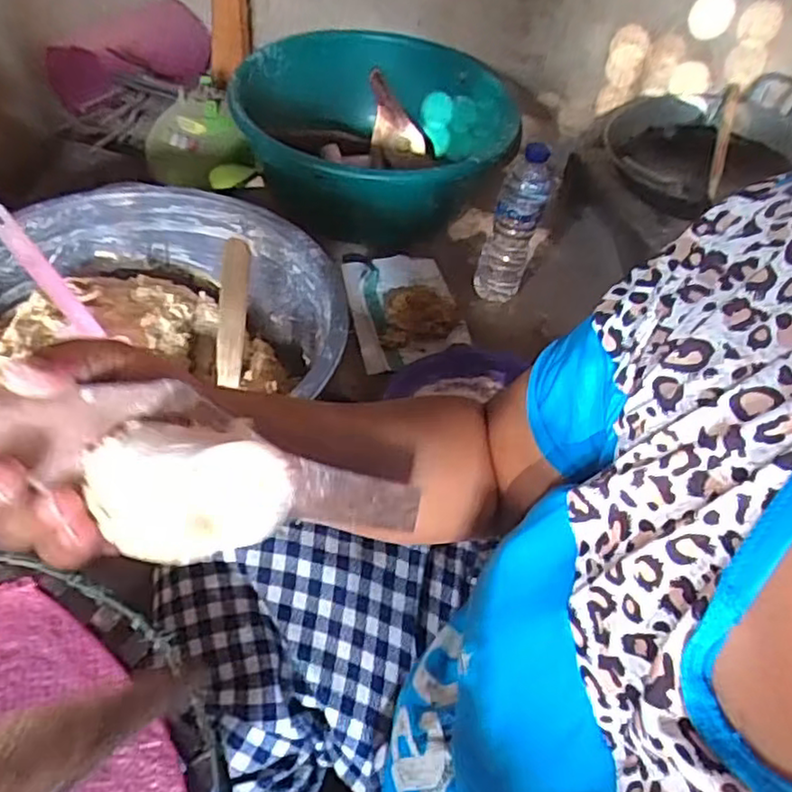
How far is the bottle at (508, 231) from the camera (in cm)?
92.8
